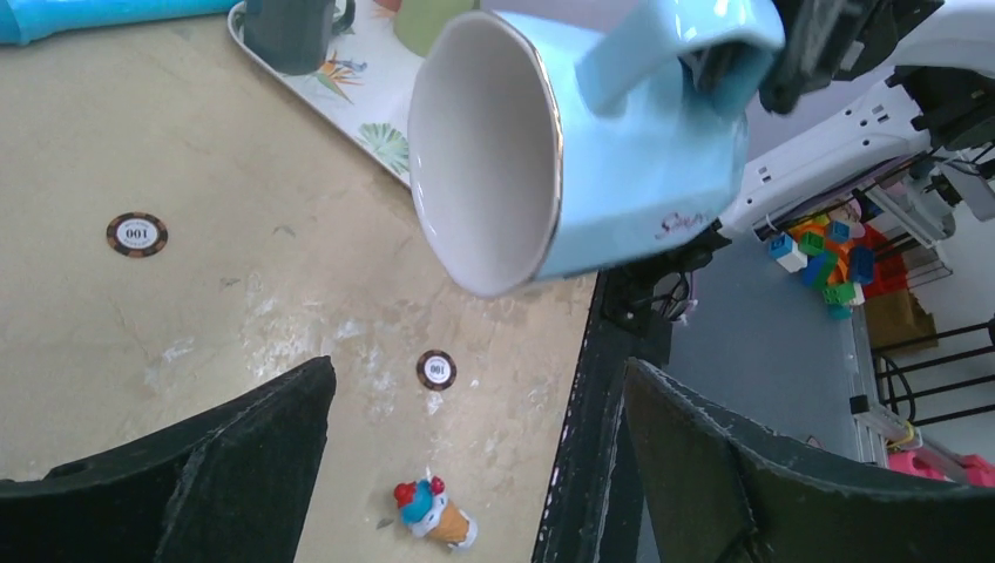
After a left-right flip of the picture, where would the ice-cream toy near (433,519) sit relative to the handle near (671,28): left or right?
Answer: right
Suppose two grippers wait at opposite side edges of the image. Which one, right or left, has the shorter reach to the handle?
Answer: right
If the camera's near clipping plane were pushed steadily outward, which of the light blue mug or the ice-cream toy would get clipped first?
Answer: the light blue mug
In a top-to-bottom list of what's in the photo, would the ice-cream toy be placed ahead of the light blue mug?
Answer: no
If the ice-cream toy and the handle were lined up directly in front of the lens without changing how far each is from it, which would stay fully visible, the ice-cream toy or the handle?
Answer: the handle
